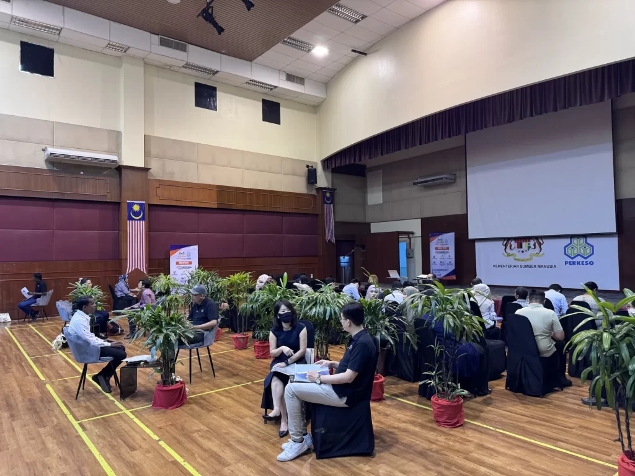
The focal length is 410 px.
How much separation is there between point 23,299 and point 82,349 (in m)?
6.94

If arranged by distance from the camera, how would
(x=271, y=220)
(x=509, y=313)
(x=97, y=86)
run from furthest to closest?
(x=271, y=220) > (x=97, y=86) > (x=509, y=313)

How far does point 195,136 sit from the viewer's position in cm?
1196

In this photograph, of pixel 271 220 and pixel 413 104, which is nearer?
pixel 413 104

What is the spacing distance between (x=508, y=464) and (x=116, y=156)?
419 inches

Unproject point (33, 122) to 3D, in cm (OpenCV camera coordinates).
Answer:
(-658, -268, 959)

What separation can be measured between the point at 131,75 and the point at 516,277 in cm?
1120

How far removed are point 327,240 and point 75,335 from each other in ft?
36.1

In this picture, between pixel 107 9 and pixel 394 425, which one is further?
pixel 107 9

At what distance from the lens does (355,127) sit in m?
12.3

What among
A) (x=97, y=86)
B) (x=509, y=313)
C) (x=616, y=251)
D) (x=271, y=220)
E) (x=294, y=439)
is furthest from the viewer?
(x=271, y=220)

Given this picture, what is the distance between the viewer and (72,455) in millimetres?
2977

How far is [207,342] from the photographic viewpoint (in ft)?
15.4

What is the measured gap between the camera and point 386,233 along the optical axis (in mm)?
14086

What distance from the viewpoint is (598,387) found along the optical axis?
225cm

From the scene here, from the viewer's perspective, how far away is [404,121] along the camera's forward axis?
410 inches

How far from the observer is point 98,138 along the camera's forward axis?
1036 centimetres

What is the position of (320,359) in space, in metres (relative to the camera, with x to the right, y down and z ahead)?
(0.03, 1.34, 4.59)

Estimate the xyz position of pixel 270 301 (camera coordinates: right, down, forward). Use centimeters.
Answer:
(-59, 79, 512)

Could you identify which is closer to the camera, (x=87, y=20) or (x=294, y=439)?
(x=294, y=439)

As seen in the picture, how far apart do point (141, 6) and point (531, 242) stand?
10.7 meters

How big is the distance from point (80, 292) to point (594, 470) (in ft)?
24.1

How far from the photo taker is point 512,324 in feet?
13.8
